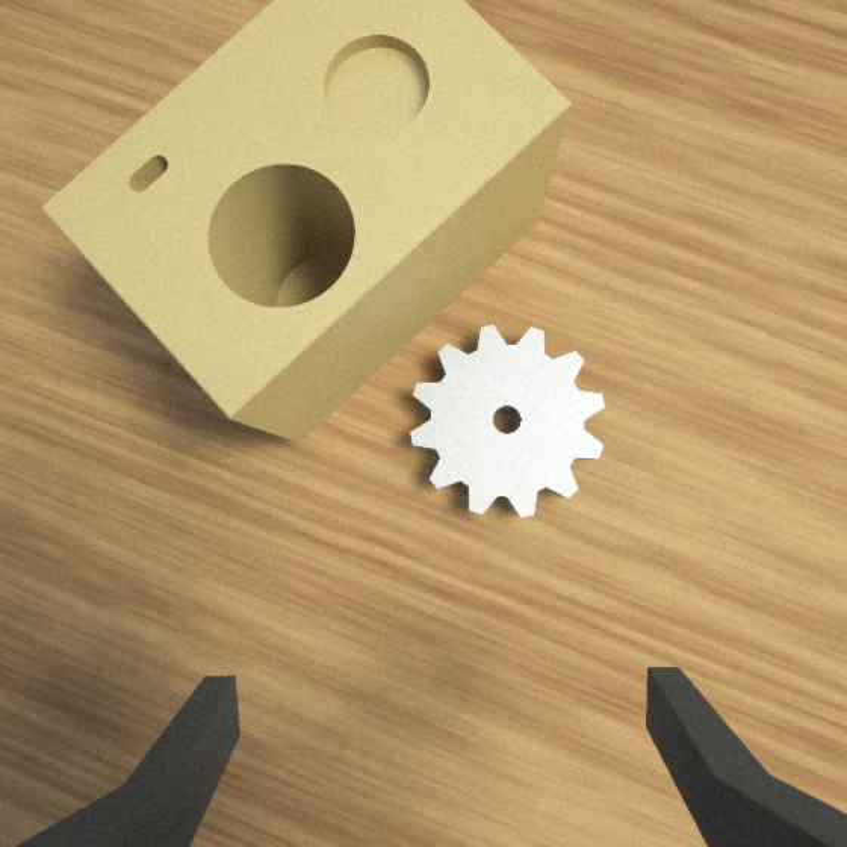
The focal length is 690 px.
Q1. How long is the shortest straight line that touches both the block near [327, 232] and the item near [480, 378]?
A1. 0.010 m.

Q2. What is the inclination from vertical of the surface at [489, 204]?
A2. 0°.

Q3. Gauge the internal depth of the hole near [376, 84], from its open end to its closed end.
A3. 0.004 m.

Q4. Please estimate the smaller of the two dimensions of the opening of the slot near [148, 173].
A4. 0.005 m.

